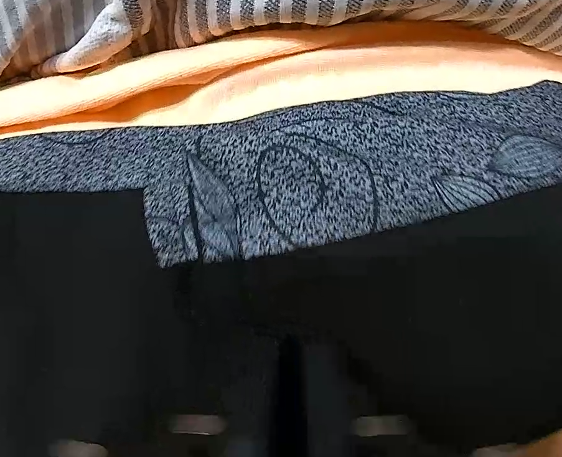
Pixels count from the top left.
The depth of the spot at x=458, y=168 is 14cm.
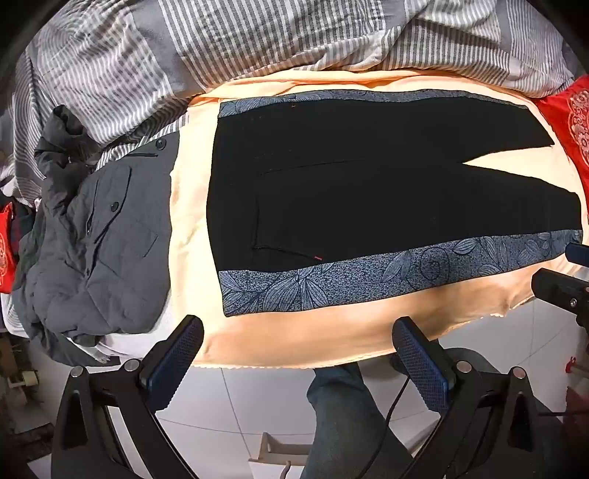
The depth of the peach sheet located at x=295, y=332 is 28cm.
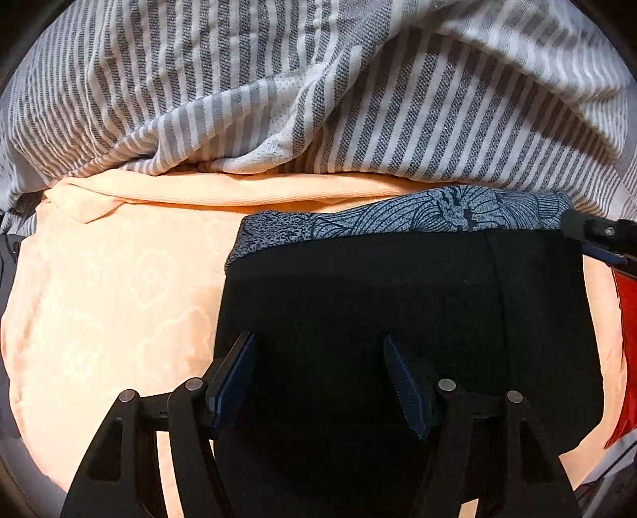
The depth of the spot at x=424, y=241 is 13cm.
